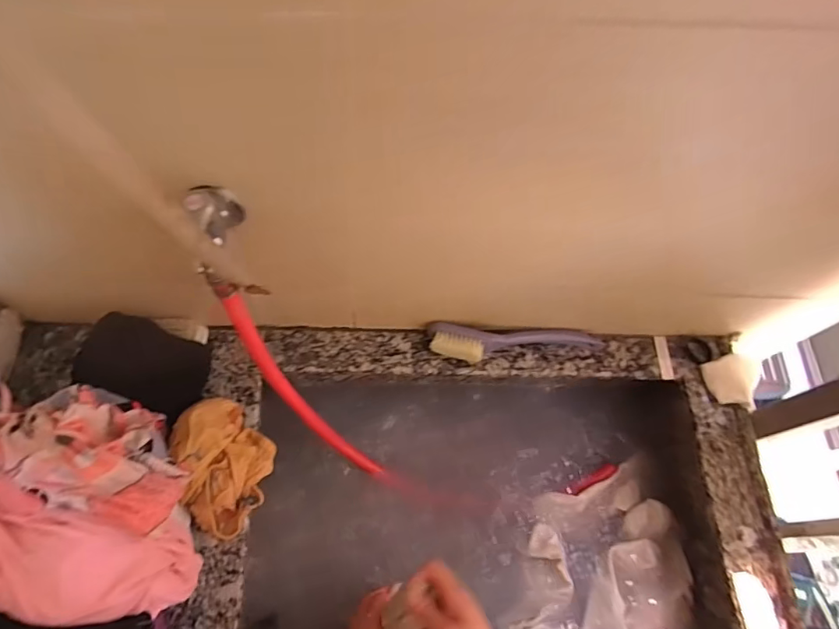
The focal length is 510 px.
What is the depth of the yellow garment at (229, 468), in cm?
54.9
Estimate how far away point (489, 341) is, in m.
0.620
